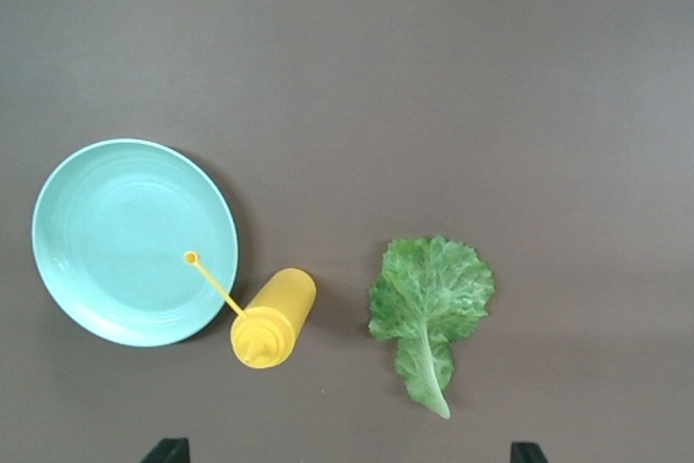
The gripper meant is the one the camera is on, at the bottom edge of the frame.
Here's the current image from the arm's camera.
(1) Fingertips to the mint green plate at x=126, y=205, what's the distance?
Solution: about 44.8 centimetres
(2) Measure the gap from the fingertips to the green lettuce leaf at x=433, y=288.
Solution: about 35.9 centimetres
